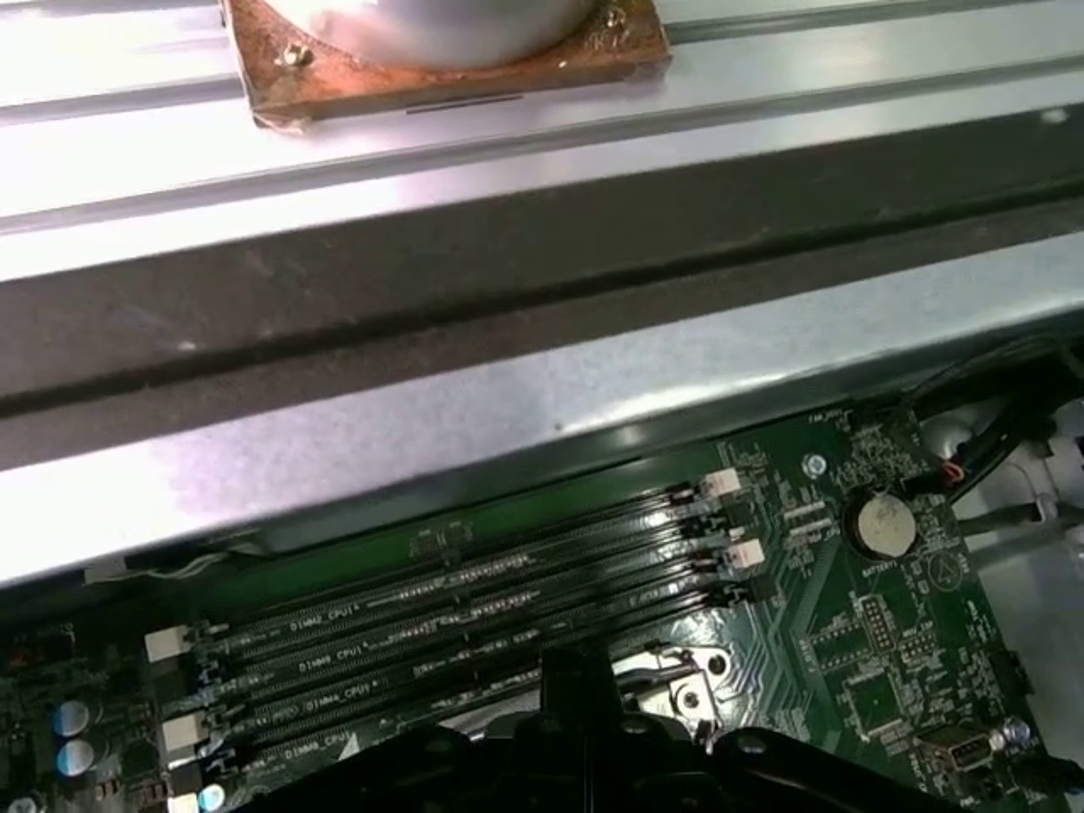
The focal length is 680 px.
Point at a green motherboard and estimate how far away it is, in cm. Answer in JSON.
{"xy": [776, 549], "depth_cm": 20.7}
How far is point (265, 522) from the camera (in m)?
0.044
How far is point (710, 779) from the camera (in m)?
0.095
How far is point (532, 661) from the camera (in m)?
0.185
